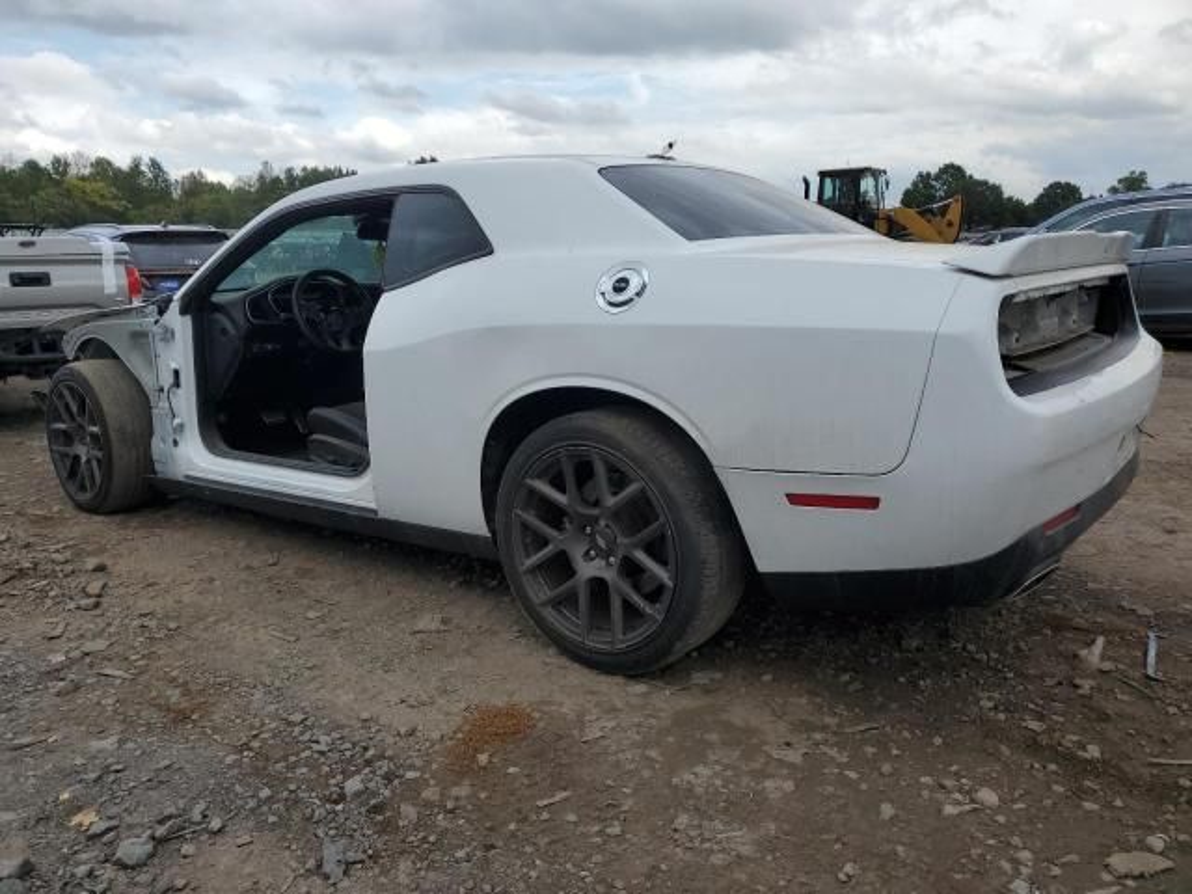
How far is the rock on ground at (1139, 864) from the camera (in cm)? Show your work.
Opposite edges: (1104, 864), (1174, 864)
Actual size ≈ 15.0 cm
Size in pixels = 1174 − 1104 = 70 px
Focal length ≈ 1030 px
Distance from the camera = focal length × actual size ÷ size in pixels = 1030 × 15.0 ÷ 70 = 220.7 cm
